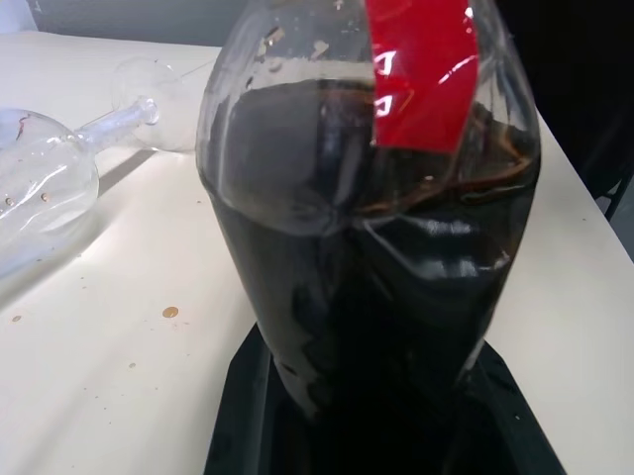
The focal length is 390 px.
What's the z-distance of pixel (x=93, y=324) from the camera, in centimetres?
16cm

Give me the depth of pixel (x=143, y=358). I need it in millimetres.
148mm

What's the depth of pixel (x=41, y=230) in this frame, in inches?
7in

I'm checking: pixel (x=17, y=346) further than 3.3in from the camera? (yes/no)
yes

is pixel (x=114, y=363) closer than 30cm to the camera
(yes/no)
yes

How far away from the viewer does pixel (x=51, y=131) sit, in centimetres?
18cm

